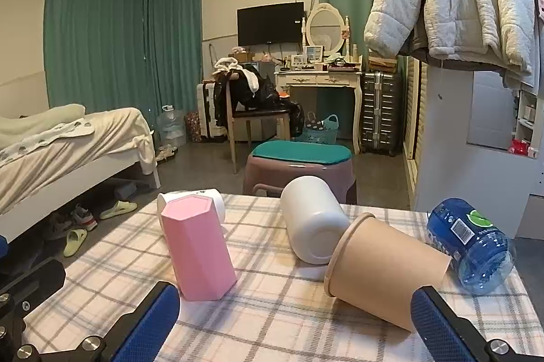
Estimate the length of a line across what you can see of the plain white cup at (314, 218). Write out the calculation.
Actual size ≈ 6.7 cm
Opposite edges: (288, 236), (338, 203)
Apparent size = √((338 − 288)² + (236 − 203)²) = 60 px
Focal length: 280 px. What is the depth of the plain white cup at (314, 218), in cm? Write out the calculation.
Distance = focal length × actual size ÷ apparent size = 280 × 6.7 ÷ 60 = 31.3 cm
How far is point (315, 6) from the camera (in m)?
2.189
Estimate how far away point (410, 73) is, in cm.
194.8
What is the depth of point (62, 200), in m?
1.073
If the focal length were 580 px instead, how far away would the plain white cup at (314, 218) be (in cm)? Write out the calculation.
Distance = focal length × actual size ÷ apparent size = 580 × 6.7 ÷ 60 = 64.8 cm
